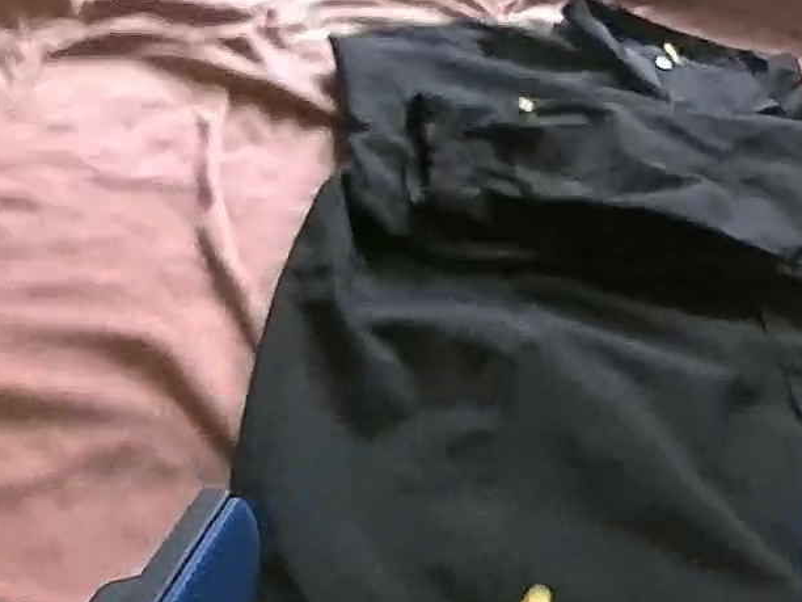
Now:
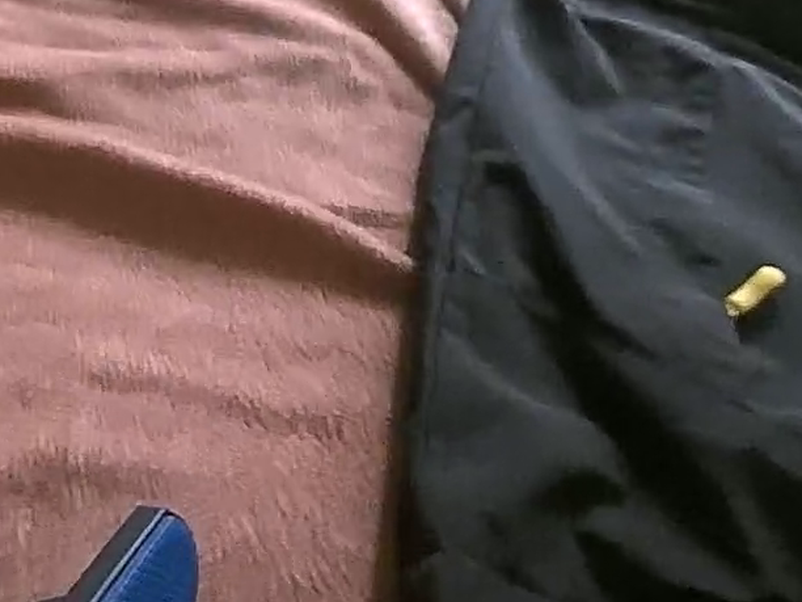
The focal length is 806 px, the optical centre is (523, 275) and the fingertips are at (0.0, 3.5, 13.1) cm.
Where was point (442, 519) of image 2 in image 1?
out of view
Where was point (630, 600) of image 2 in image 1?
out of view
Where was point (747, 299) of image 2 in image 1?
out of view
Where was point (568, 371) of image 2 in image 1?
out of view
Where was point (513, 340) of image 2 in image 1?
out of view
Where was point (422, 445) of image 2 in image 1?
out of view
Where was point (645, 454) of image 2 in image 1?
out of view
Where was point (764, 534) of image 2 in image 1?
out of view
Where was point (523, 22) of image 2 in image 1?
[312, 351]
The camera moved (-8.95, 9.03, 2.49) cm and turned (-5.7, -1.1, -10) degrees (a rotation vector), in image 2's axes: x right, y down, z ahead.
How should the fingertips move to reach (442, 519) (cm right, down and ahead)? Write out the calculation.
Match in image 1: out of view, so can't triangulate
Depth ≈ 16.5 cm
Right of the camera ≈ -1.7 cm
Down from the camera ≈ 5.2 cm
Offset = (right, down, depth) - fingertips = (-1.7, 5.2, 16.5) - (0.0, 3.5, 13.1) = (-1.7, 1.7, 3.4) cm
Between the fingers? no
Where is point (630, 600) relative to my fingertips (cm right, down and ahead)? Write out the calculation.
Match in image 1: out of view, so can't triangulate
Depth ≈ 17.4 cm
Right of the camera ≈ 2.5 cm
Down from the camera ≈ 7.5 cm
Offset = (right, down, depth) - fingertips = (2.5, 7.5, 17.4) - (0.0, 3.5, 13.1) = (2.5, 4.0, 4.3) cm
Between the fingers? no
